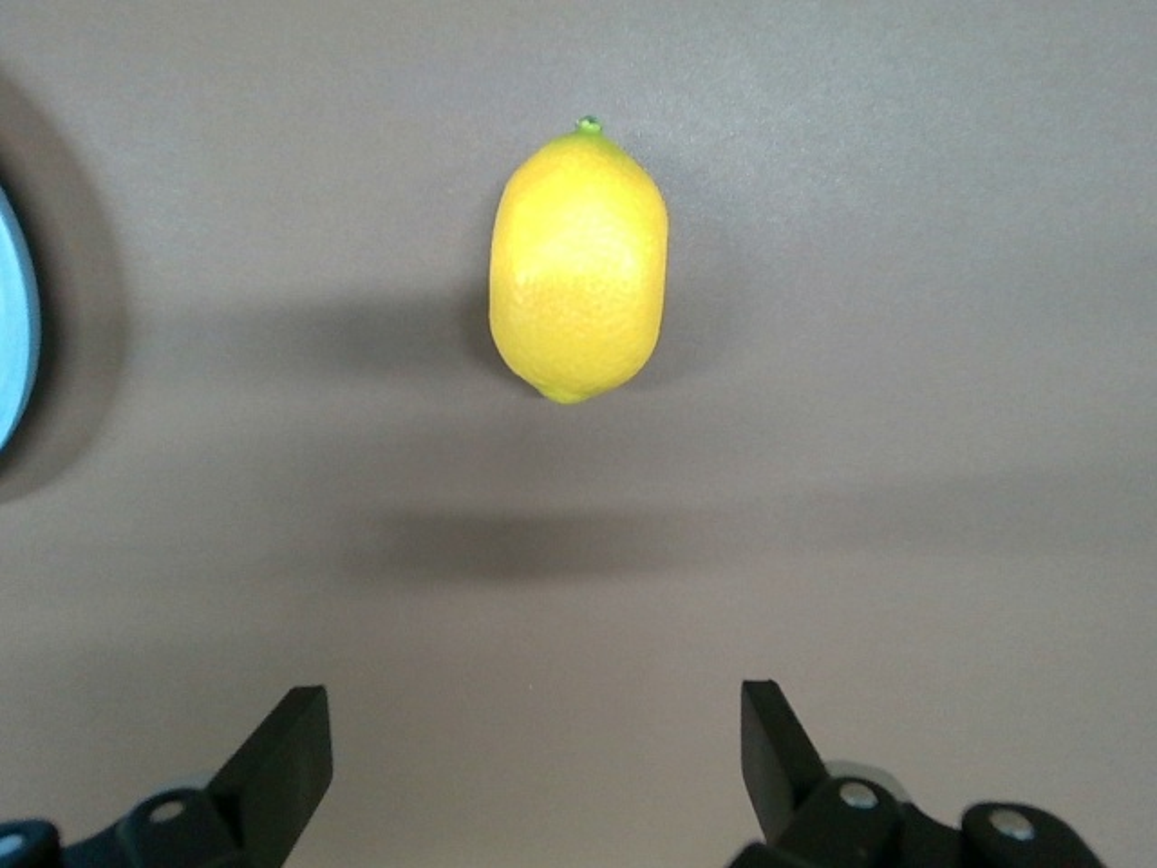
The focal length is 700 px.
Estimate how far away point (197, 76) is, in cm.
25.0
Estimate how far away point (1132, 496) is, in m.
0.284
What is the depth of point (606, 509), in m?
0.293
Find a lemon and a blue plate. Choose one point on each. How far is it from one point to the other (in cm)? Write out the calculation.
Lemon: at (581, 225), depth ≈ 20.4 cm
Blue plate: at (18, 281), depth ≈ 24.9 cm
Gap in the image plane ≈ 20.2 cm
Depth gap = 24.9 − 20.4 = 4.5 cm
Distance = √(gap in the image plane² + depth gap²) = √(20.2² + 4.5²) = 20.7 cm
